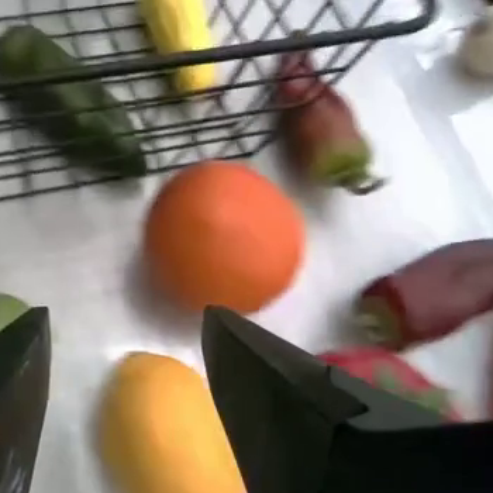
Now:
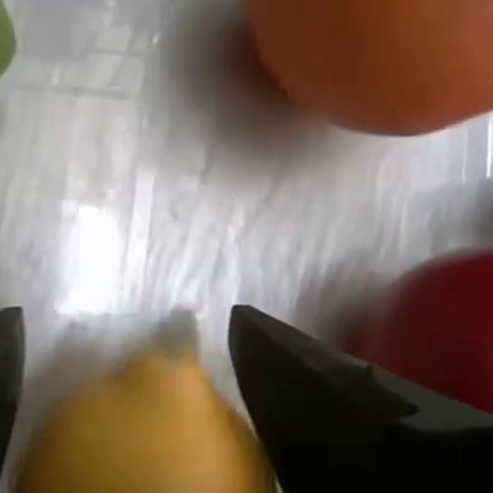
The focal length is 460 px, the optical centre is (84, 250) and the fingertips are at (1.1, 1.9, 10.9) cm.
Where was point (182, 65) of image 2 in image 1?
[116, 286]
